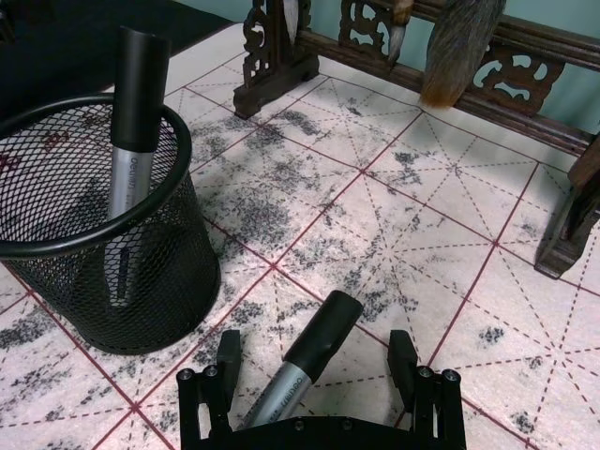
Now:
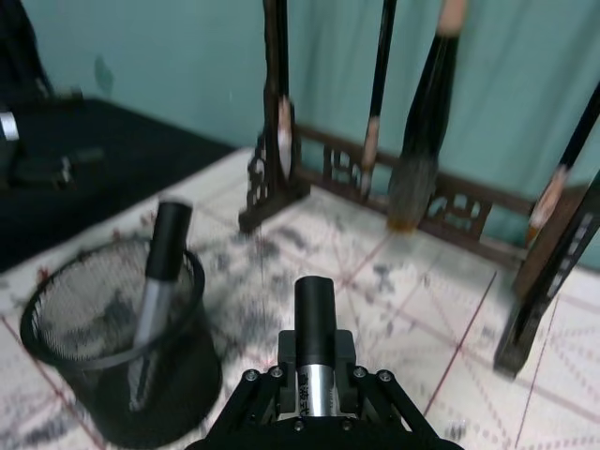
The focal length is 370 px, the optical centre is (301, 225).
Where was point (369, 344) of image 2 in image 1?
[393, 239]
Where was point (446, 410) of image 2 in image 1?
[481, 310]
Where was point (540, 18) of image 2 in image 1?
out of view
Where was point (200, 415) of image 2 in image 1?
[196, 318]
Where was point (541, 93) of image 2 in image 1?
out of view
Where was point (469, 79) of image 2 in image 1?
out of view
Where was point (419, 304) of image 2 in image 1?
[450, 196]
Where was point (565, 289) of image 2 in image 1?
out of view
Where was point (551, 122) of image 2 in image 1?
out of view
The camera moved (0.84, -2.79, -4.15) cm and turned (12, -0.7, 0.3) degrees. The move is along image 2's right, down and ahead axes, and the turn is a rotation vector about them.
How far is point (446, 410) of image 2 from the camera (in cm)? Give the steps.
Match in image 1: (481, 310)
Lens distortion: small
Corrected for the turn = (481, 310) rotated by (-12, 0.7, -0.3) degrees = (501, 397)
Shift in x = 501 - 446 = 55 px
Pixels from centre = 501 - 301 = 200 px
Depth = (focal length * move right - pixels from centre * move ahead) / shift = (370 * 0.84 - 200 * (-4.15)) / 55 = (310.8 - (-830)) / 55 = 1140.8 / 55 = 20.7 cm
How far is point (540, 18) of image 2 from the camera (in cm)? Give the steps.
Match in image 1: out of view, so can't triangulate
Depth ~ 27.5 cm
